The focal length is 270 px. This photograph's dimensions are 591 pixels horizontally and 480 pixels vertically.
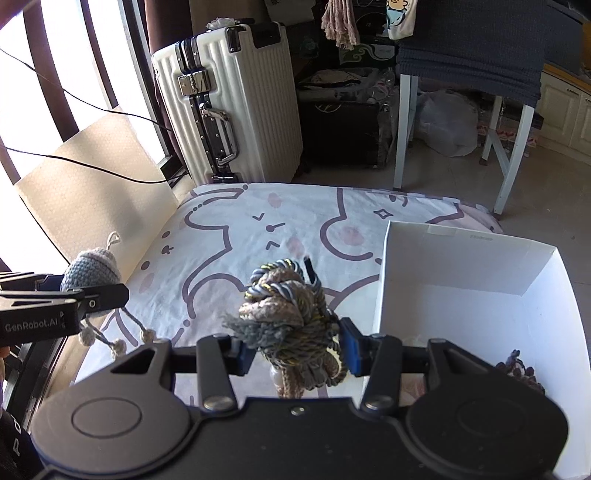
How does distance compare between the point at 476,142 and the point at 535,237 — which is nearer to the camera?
the point at 535,237

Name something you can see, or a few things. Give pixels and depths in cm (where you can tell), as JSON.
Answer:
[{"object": "knotted cord tassel", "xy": [292, 318]}, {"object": "white paper box", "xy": [462, 266], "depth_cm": 33.4}]

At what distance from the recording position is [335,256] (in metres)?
0.44

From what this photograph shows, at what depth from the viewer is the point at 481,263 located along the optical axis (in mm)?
320

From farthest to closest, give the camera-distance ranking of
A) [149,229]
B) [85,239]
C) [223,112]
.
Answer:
1. [149,229]
2. [223,112]
3. [85,239]

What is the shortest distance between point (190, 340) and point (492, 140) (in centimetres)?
106.7

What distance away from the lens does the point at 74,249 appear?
38.7cm

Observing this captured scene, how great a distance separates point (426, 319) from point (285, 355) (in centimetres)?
29.5

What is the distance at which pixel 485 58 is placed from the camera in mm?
384

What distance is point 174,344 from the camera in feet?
1.18

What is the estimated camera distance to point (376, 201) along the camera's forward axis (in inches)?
20.34

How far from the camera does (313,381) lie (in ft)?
0.39

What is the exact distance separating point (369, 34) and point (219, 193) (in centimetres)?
100.7

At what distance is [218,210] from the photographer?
1.842 feet

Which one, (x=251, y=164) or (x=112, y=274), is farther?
(x=251, y=164)

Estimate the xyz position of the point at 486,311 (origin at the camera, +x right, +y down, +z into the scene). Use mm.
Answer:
(274, 81, 335)

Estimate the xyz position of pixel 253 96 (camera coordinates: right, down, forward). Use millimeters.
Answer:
(-98, -329, 496)

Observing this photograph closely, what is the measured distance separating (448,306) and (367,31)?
1184 millimetres
